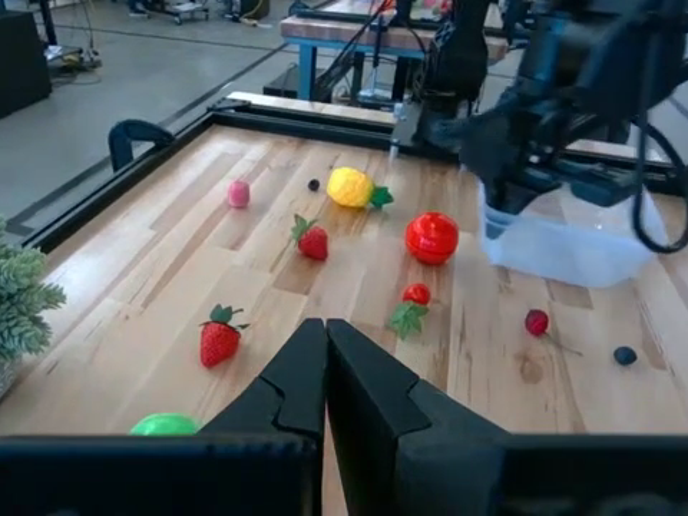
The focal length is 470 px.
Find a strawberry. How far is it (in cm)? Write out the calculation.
Pixel: (221, 336)
Edge pixels: (206, 365), (232, 309)
Size in pixels = sqrt((232 - 206)^2 + (365 - 309)^2) = 62 px
True size: about 5.1 cm
Distance = focal length * true size / size in pixels = 470 * 5.1 / 62 = 38.7 cm
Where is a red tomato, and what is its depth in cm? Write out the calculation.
Pixel: (432, 235)
Edge pixels: (432, 212), (432, 264)
Size in pixels = 264 - 212 = 52 px
True size: about 5.3 cm
Distance = focal length * true size / size in pixels = 470 * 5.3 / 52 = 47.9 cm
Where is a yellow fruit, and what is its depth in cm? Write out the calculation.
Pixel: (351, 188)
Edge pixels: (327, 187), (383, 187)
Size in pixels = 383 - 327 = 56 px
True size: about 7.0 cm
Distance = focal length * true size / size in pixels = 470 * 7.0 / 56 = 58.8 cm
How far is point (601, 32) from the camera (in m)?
0.322
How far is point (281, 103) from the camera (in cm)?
85.0
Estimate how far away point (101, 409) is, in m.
0.335
